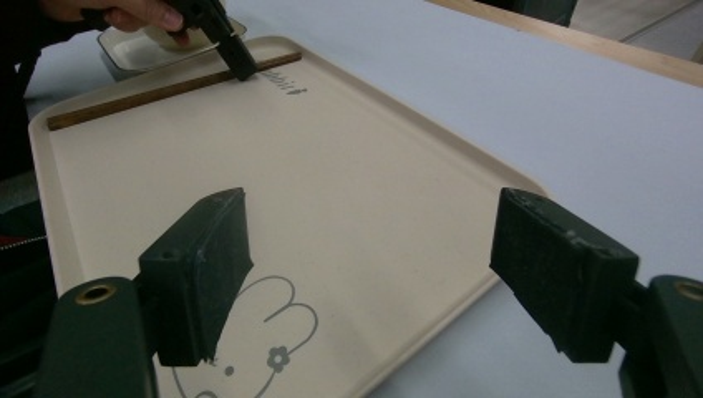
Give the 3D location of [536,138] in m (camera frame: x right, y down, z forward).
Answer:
(0.147, -0.048, 0.285)

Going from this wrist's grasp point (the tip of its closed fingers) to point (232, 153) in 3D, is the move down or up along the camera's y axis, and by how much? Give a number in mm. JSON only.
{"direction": "up", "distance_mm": 43}

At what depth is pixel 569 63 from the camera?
36.8 centimetres

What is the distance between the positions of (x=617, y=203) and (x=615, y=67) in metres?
0.206

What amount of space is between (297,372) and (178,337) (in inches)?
4.45

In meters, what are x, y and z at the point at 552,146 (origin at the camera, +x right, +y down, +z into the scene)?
(0.157, -0.040, 0.278)

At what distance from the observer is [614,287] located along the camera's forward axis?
6.9 centimetres

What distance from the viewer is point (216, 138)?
12.06 inches

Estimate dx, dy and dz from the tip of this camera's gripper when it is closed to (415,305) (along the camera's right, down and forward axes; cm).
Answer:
(2.5, 5.0, 7.6)

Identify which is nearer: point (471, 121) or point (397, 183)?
point (397, 183)

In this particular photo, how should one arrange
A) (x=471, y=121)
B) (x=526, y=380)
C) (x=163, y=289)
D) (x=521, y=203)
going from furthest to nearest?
(x=471, y=121) → (x=526, y=380) → (x=521, y=203) → (x=163, y=289)

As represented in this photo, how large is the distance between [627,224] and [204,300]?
0.823 feet

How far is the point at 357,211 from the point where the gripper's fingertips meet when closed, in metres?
0.126

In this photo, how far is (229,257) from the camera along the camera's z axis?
0.086 metres

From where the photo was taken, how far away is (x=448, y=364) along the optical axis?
0.170 m

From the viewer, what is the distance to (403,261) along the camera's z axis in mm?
209

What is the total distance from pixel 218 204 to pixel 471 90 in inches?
12.28

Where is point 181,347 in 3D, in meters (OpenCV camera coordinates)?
(-0.033, 0.029, 0.070)

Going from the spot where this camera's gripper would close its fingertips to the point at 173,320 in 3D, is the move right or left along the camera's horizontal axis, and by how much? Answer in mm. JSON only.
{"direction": "left", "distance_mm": 43}

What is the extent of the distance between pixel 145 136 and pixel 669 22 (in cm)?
283.0

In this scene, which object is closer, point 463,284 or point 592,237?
point 592,237

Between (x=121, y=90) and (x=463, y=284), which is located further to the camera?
(x=121, y=90)

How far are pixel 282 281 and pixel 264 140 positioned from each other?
0.459 feet

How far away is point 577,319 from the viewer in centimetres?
7.2

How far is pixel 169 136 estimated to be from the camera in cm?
31.3

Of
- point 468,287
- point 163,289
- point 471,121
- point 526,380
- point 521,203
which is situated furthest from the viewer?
point 471,121

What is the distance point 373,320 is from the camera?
18.5 cm
